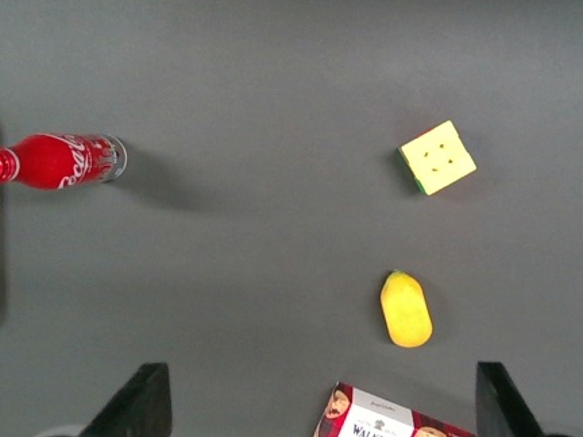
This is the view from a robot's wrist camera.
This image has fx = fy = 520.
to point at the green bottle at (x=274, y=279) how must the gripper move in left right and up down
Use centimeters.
not in view
